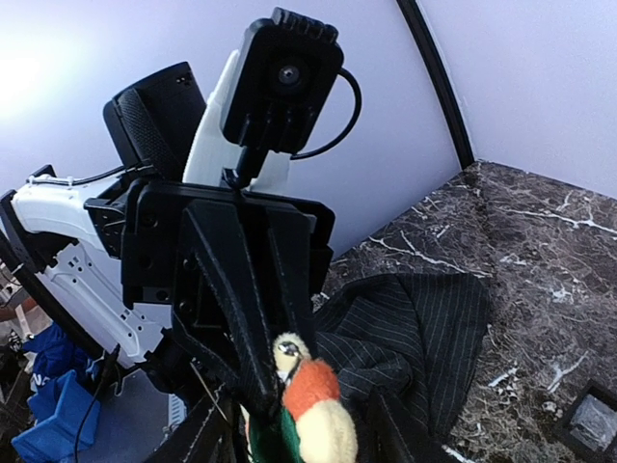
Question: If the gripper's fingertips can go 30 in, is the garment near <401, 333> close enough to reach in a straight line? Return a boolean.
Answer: true

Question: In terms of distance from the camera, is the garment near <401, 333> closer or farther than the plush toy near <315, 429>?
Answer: farther

